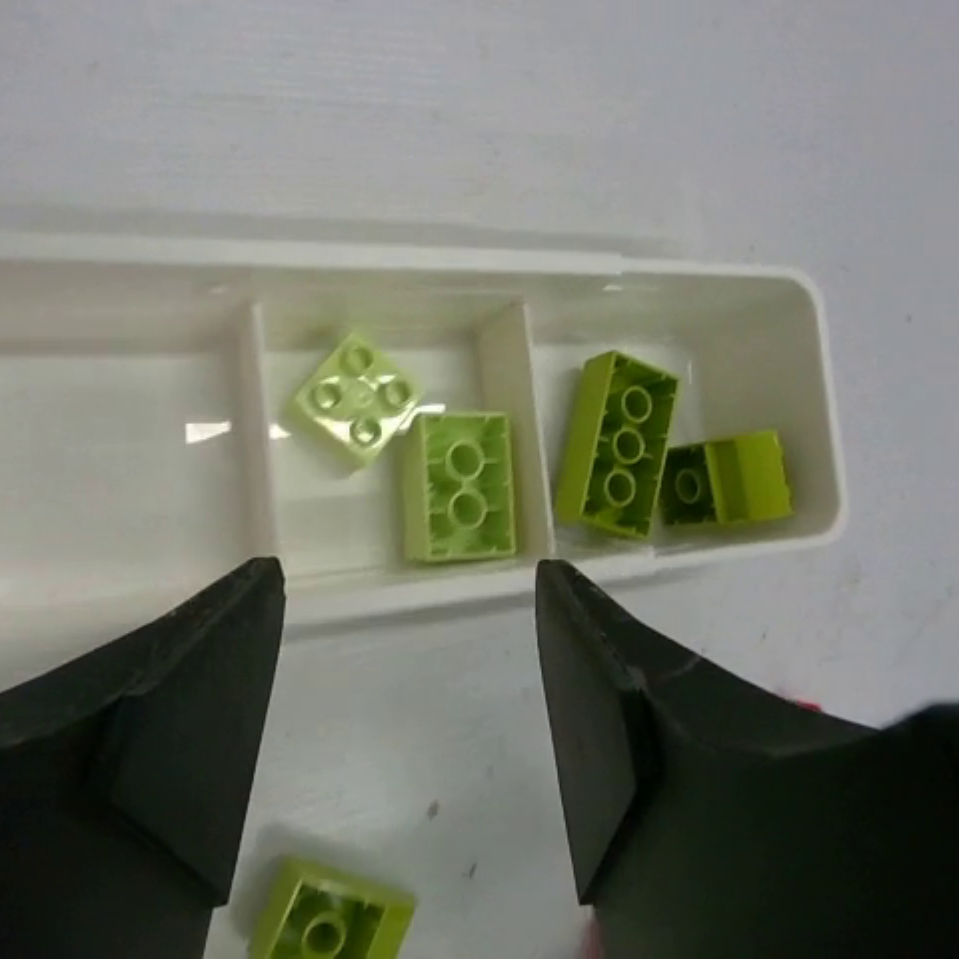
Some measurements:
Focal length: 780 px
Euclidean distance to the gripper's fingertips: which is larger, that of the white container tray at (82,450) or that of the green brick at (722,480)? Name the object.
the green brick
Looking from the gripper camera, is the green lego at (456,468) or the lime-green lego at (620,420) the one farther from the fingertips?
the lime-green lego
